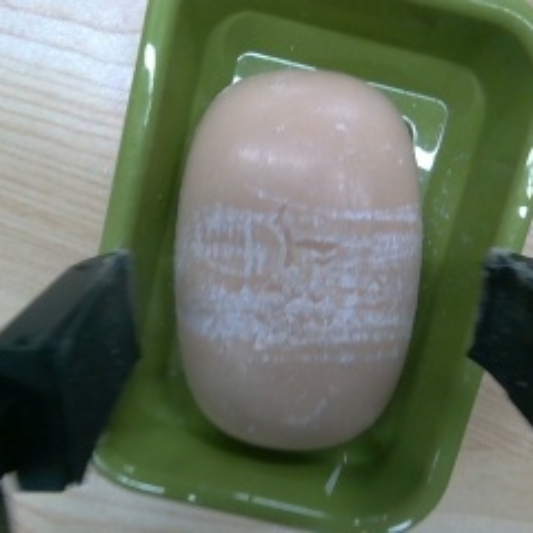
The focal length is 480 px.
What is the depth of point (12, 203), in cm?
13.7
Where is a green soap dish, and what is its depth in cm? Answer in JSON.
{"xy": [500, 123], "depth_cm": 11.3}
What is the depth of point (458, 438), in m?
0.104
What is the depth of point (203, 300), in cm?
8.5
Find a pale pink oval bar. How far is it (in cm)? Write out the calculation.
Position in the image: (298, 260)
Endpoints: (297, 69), (297, 449)
Size in pixels = 449 - 69 = 380 px
Actual size ≈ 6.7 cm
Depth = focal length × actual size / size in pixels = 480 × 6.7 / 380 = 8.5 cm
